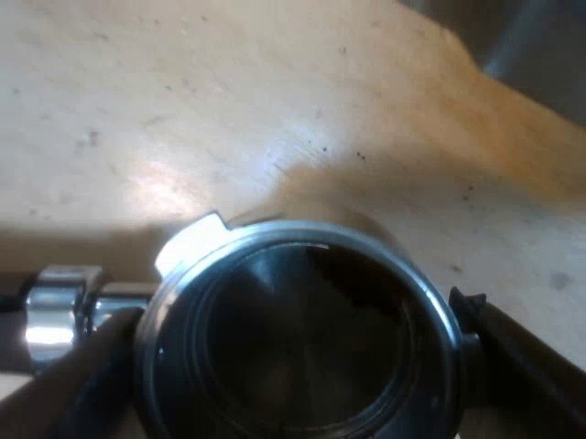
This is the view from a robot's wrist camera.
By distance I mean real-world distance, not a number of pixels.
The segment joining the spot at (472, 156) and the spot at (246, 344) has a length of 0.073 meters.
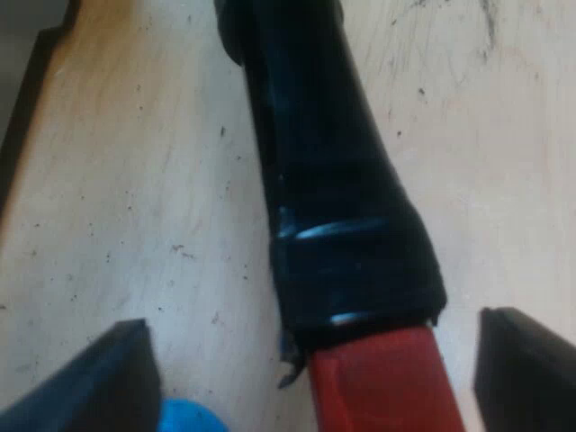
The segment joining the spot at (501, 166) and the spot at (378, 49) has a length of 0.073 meters.
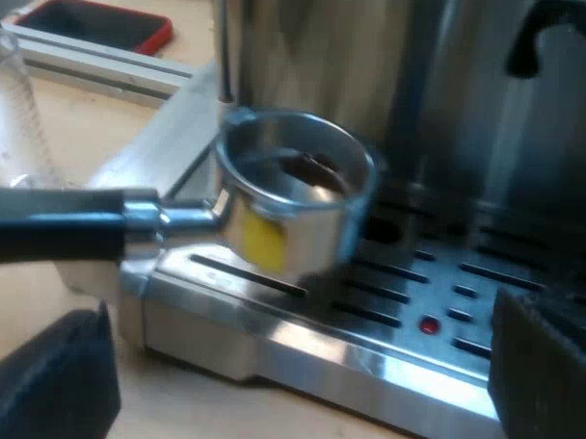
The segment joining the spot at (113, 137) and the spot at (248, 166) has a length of 0.282 meters.
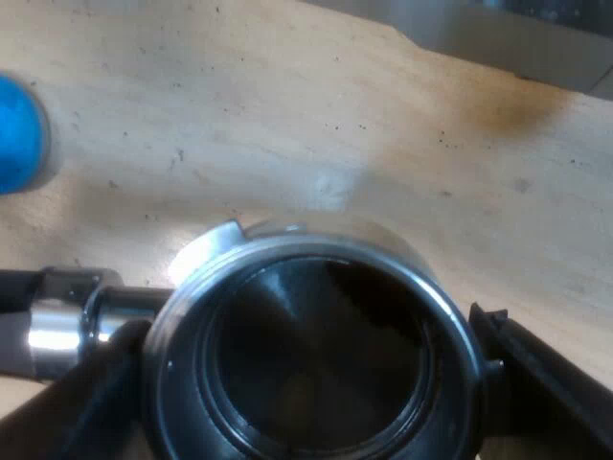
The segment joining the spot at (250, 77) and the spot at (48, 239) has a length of 0.112 meters.
